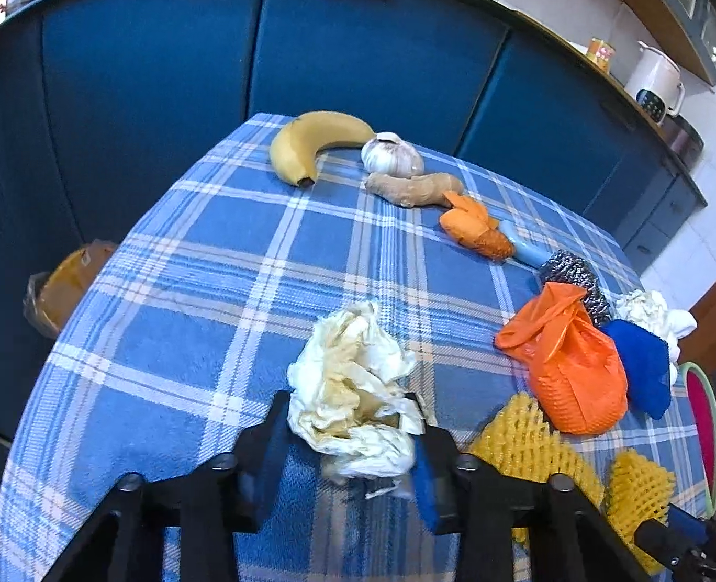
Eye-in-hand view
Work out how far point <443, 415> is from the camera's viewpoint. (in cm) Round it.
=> Around 14 centimeters
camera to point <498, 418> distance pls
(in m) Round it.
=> Around 0.13 meters
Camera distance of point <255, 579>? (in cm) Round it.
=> Around 8 centimeters
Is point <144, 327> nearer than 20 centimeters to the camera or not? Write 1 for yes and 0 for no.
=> 1
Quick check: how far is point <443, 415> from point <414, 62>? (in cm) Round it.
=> Around 50 centimeters
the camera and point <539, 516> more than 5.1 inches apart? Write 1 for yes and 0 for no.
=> 0
